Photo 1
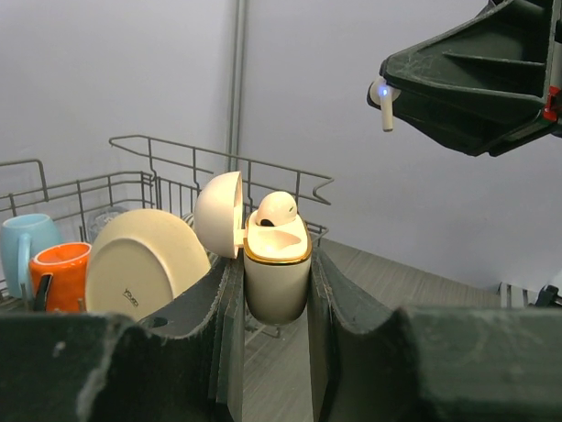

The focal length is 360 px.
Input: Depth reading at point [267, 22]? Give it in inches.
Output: 34.4
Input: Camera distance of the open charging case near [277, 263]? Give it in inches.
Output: 4.4
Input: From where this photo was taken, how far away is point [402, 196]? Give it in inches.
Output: 31.9
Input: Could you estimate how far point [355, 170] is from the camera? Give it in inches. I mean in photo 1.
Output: 33.5
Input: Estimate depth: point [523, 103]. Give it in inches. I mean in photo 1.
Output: 6.8
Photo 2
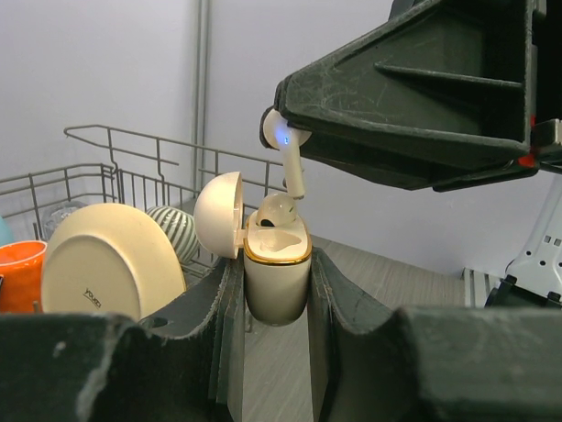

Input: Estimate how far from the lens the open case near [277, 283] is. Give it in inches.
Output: 4.4
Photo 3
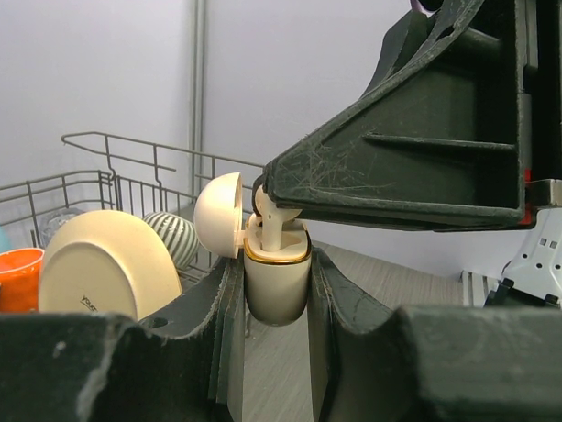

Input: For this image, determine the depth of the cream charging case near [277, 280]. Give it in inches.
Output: 4.4
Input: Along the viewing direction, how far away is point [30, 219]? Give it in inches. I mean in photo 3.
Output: 24.9
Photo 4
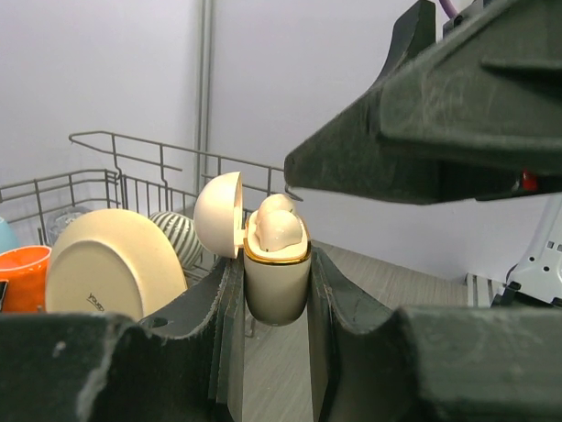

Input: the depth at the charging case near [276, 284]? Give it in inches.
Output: 4.4
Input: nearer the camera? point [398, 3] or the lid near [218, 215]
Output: lid near [218, 215]
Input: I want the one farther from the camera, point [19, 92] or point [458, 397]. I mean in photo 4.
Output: point [19, 92]
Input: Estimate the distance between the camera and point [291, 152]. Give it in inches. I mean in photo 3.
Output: 4.3
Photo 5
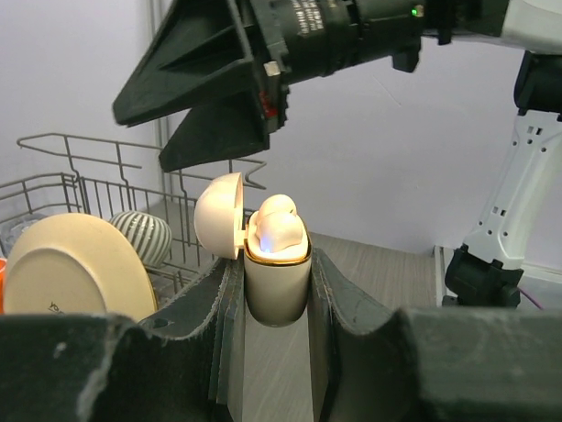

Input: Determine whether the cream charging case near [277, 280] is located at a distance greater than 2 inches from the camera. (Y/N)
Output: Y
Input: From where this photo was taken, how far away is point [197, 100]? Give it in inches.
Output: 7.6
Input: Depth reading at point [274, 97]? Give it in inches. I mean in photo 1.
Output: 36.0
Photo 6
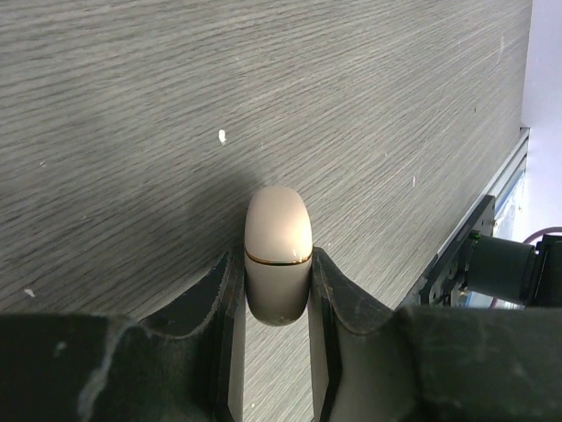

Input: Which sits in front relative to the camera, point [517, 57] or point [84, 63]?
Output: point [84, 63]
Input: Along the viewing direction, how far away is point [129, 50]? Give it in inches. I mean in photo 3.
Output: 28.8
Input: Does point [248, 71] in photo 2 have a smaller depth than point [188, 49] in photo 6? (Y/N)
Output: N
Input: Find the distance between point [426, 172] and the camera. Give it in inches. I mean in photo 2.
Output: 5.8
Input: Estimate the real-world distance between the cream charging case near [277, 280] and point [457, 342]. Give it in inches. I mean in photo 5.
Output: 3.2
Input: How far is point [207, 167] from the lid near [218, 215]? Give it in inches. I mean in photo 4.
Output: 36.1
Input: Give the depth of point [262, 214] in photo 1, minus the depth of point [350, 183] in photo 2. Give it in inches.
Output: -27.9
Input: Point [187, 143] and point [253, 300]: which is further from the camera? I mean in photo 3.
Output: point [187, 143]
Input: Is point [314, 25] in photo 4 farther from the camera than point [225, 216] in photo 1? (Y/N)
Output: Y
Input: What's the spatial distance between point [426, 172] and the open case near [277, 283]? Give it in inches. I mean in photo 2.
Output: 3.2
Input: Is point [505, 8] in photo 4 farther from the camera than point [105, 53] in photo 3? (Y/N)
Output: N
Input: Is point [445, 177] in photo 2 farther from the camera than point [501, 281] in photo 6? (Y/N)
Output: N
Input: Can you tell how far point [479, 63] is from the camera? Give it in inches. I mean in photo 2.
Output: 5.1
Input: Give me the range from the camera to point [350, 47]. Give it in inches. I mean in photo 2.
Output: 4.5
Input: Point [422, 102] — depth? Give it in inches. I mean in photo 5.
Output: 28.5
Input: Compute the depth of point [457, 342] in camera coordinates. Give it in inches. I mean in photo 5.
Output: 1.3
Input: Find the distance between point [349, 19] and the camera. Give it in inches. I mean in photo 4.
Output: 29.4
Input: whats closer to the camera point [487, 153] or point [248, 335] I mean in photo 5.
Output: point [248, 335]
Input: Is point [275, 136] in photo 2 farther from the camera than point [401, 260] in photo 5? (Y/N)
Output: N
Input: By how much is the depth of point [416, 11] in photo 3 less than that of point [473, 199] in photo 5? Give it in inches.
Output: 23.3
